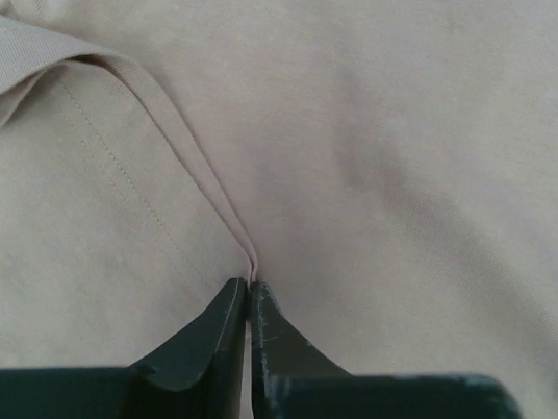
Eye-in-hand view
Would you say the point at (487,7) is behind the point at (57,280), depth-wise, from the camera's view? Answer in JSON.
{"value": false}
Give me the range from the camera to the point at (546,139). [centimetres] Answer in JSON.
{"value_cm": 14.1}
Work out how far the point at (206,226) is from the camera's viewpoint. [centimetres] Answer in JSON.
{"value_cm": 15.0}
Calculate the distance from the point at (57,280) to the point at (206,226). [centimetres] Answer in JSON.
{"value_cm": 6.4}
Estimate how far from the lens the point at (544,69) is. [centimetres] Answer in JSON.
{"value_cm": 13.7}
